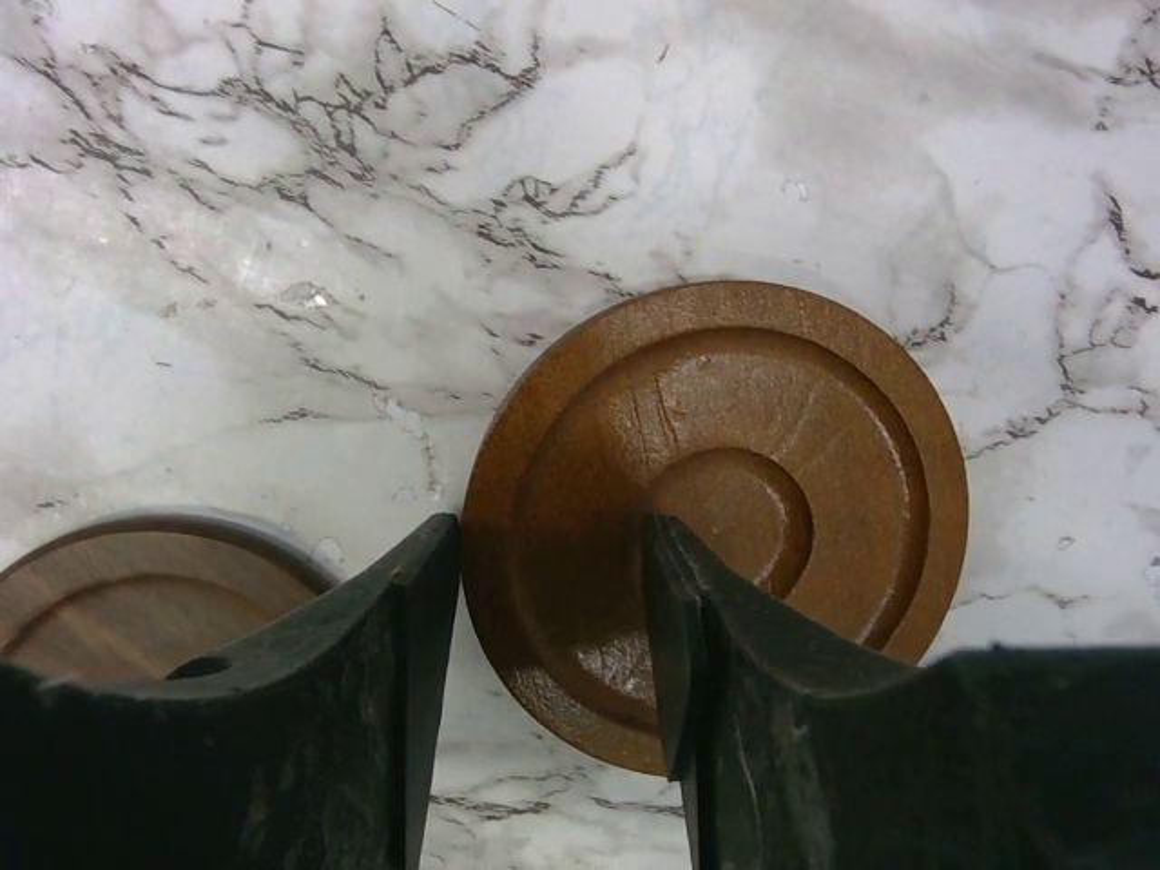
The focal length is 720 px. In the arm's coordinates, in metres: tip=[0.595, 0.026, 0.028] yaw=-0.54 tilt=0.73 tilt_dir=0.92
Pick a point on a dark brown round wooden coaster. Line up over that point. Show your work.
Dark brown round wooden coaster: pixel (747, 408)
Where the gripper would land: (550, 525)
Gap right in the picture ≈ 0.041 m
Gap up in the picture ≈ 0.023 m
Picture right, in the arm's axes = (cos(yaw), sin(yaw)) = (cos(-0.54), sin(-0.54)) = (0.858, -0.514)
Picture up, in the arm's axes = (-sin(yaw), cos(yaw)) = (0.514, 0.858)
Move = gap right × picture right + gap up × picture up = 0.041 × (0.858, -0.514) + 0.023 × (0.514, 0.858) = (0.047, -0.001) m
Target = tip + move = (0.595, 0.026) + (0.047, -0.001) = (0.642, 0.025) m
Distance to move = √(0.047² + (-0.001)²) = 0.047 m
Already lined up (within 0.02 m)? 0.047 ≥ 0.02, so no
